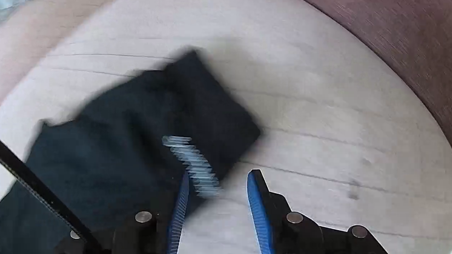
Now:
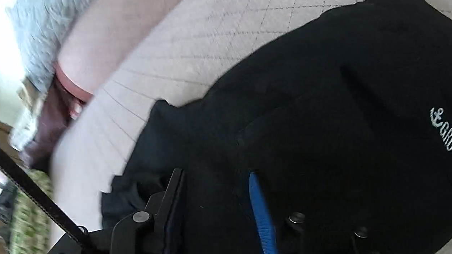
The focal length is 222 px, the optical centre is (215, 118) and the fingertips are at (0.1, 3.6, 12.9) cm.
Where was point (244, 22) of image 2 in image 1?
[103, 63]
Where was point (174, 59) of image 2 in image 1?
[55, 86]
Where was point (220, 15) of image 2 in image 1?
[91, 53]
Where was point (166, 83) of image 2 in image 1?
[48, 106]
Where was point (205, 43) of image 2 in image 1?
[76, 76]
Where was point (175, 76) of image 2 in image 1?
[55, 100]
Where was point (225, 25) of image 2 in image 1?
[92, 63]
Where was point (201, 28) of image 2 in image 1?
[77, 62]
